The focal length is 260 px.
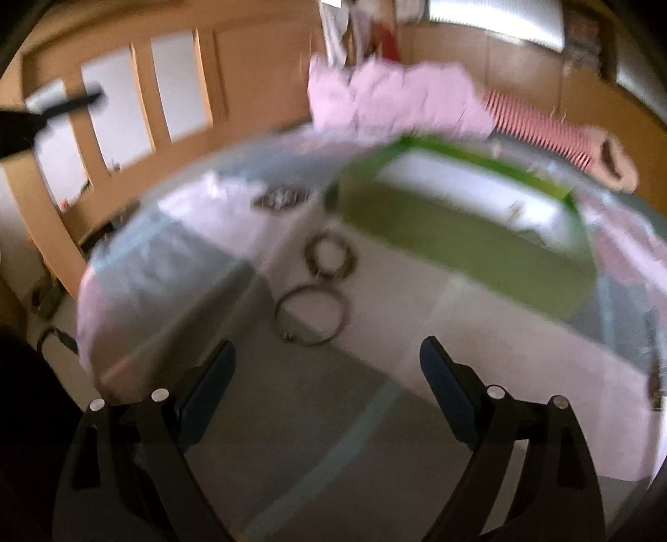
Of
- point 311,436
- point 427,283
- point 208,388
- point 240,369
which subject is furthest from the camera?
point 427,283

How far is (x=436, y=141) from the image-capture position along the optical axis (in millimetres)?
336

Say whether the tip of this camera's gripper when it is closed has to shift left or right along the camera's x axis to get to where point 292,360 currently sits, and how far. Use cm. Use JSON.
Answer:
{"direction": "left", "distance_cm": 2.8}

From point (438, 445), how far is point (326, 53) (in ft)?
3.08

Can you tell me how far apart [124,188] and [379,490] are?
0.54m

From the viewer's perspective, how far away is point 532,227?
0.907 feet

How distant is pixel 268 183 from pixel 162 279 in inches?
8.96

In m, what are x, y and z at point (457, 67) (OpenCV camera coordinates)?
(0.431, -0.689, 0.579)

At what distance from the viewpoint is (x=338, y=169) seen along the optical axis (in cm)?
41.4

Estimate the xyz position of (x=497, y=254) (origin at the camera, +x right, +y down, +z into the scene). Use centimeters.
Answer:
(14.6, -1.5, 18.8)

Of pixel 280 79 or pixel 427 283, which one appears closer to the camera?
pixel 427 283

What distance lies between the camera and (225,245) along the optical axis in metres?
0.28

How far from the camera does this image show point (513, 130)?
69.3cm

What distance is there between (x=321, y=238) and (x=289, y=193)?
0.12 meters

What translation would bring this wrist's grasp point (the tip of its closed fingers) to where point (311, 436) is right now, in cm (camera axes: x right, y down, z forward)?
(-1.3, 6.8, 0.9)

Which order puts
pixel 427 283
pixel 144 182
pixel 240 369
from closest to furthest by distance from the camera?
1. pixel 240 369
2. pixel 427 283
3. pixel 144 182

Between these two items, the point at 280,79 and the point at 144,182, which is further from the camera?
the point at 280,79

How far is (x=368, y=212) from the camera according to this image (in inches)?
10.09

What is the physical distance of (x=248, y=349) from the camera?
0.19m

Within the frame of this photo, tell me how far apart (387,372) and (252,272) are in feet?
0.50

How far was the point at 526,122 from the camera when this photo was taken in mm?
649

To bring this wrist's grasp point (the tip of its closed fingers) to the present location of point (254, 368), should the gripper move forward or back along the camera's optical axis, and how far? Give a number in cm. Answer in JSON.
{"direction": "forward", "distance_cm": 4.5}

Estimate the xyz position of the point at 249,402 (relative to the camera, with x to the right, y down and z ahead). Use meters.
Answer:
(-0.055, 0.091, 0.155)

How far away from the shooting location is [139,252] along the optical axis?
0.945 ft

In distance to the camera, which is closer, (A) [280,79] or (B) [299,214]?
(B) [299,214]

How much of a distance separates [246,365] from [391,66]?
816 millimetres

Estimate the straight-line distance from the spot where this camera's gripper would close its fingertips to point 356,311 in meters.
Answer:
0.08
